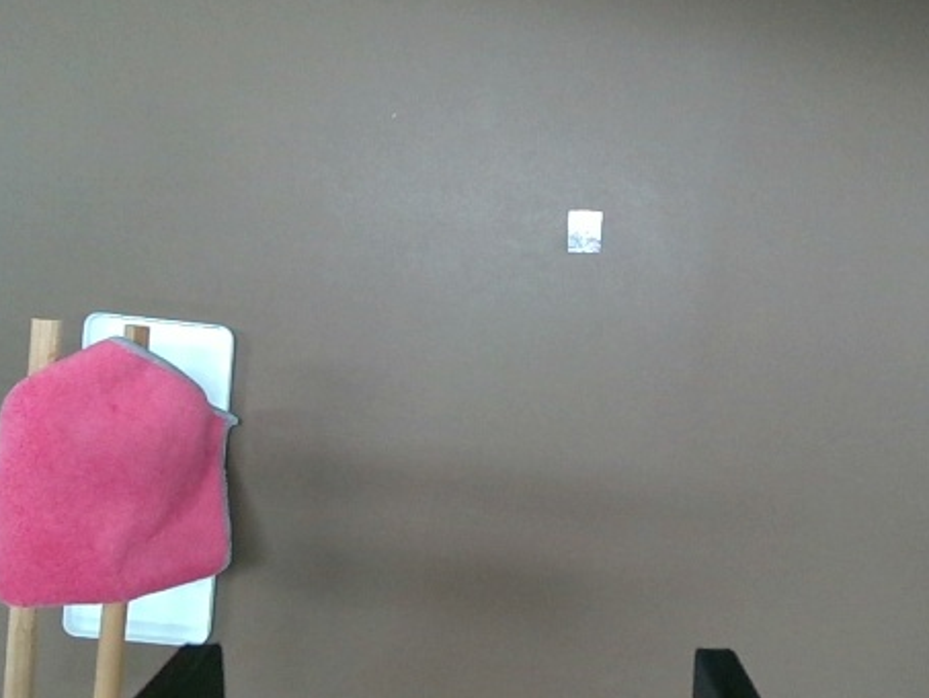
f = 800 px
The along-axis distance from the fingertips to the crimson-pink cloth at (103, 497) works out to 29.3cm.
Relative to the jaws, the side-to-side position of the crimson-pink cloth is 22.9cm left.
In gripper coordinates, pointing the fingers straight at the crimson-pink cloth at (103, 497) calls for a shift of 22.9cm left and 4.3cm down.
